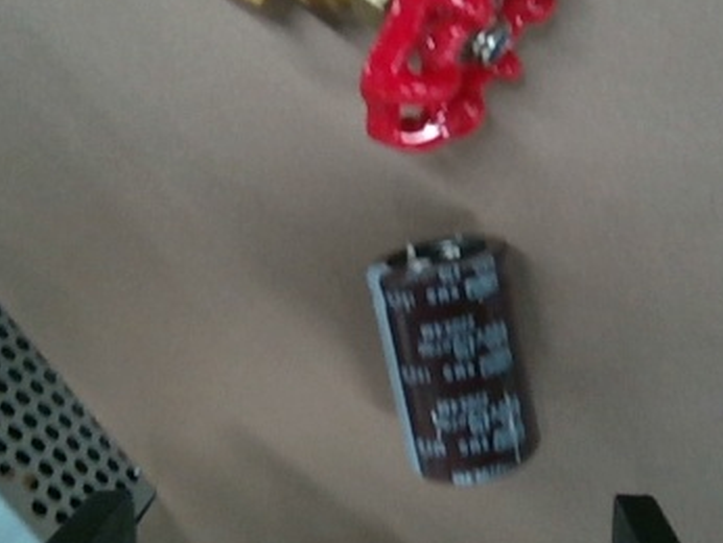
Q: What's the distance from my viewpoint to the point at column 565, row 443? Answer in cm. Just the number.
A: 19.3
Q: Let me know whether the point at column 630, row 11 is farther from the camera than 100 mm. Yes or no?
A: yes
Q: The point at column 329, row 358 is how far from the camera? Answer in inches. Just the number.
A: 7.7
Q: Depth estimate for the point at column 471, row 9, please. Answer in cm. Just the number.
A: 12.7
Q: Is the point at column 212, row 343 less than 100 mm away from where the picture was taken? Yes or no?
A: no
